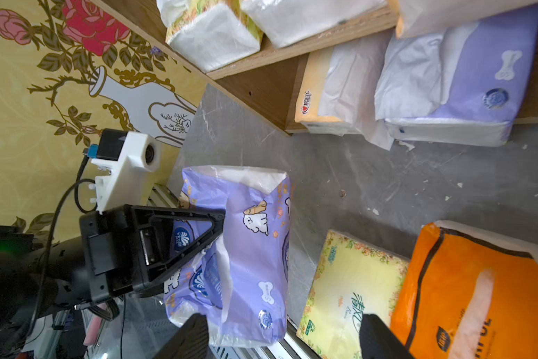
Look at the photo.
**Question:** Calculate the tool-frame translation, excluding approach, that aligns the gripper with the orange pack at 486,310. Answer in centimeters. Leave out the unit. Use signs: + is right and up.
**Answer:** [+14.5, -5.6]

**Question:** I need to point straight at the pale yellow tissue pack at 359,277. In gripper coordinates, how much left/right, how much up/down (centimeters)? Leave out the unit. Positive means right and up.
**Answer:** [+8.0, -9.1]

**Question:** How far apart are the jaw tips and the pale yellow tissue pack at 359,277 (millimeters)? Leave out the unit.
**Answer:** 168

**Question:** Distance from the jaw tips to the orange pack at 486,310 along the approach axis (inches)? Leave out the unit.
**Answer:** 2.0

